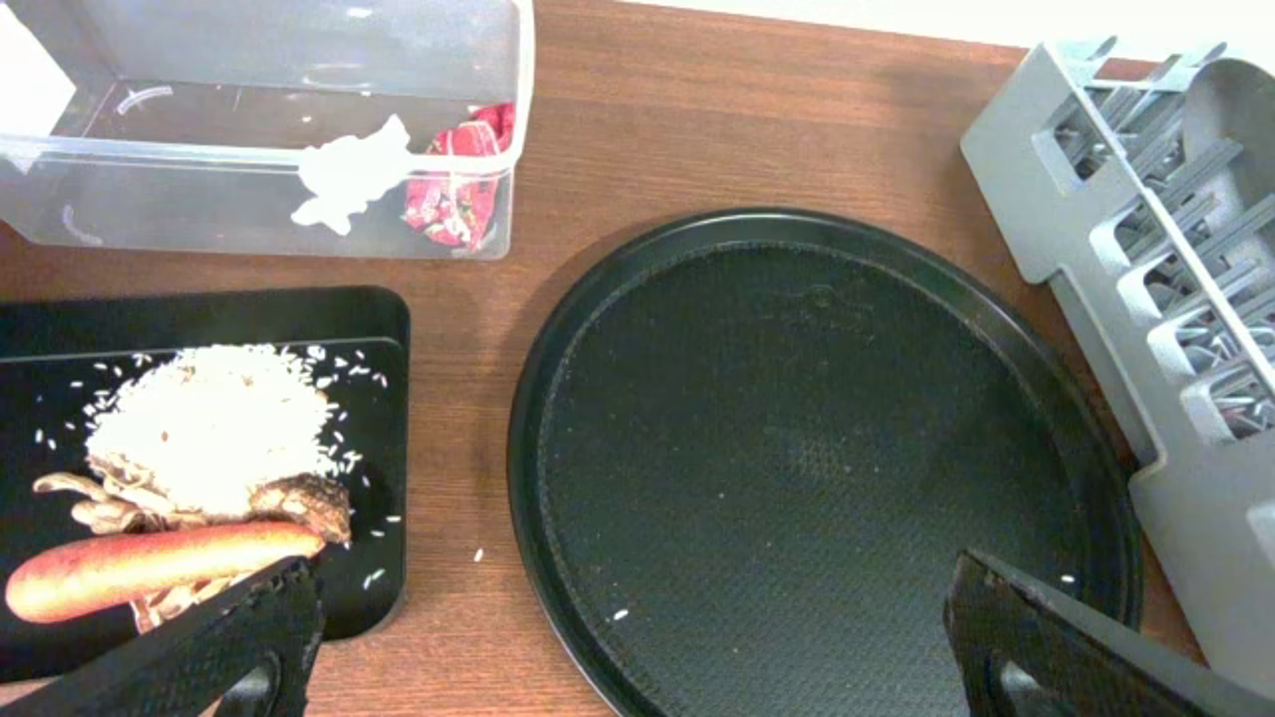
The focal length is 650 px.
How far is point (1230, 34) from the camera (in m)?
0.63
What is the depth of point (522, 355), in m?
0.40
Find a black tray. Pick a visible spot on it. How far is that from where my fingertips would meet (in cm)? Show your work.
Where the fingertips would meet: pixel (632, 589), depth ≈ 9.5 cm
Black tray: pixel (803, 421), depth ≈ 39.9 cm
Forward = object depth - fingertip depth = 39.9 - 9.5 = 30.4 cm
Right of the fingertips ≈ 10.2 cm
Down from the fingertips ≈ 0.4 cm
Straight-line distance = √(forward² + right² + down²) = √(30.4² + 10.2² + 0.4²) = 32.1 cm
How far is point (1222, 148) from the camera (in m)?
0.40
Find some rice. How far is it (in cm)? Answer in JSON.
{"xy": [214, 421], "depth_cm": 34.1}
